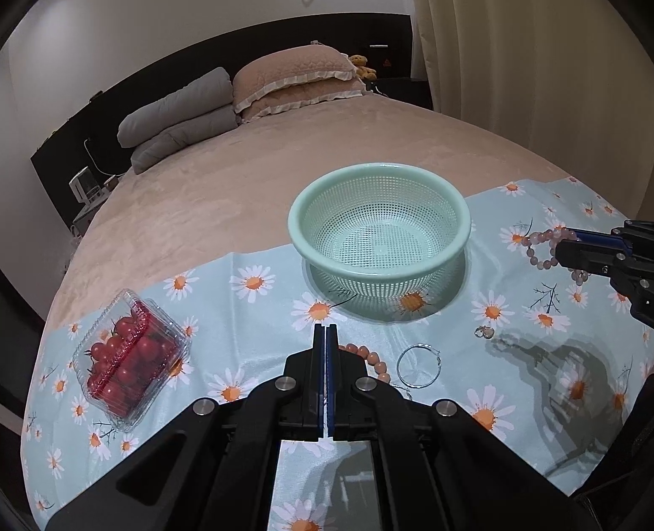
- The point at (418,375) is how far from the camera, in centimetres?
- 22.3 centimetres
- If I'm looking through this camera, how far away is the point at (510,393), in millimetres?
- 181 millimetres
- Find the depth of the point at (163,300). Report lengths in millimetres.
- 336 millimetres
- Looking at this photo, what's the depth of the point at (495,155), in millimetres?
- 512 millimetres
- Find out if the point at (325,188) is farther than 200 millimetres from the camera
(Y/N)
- Y
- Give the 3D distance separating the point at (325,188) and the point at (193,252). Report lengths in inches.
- 9.7 inches
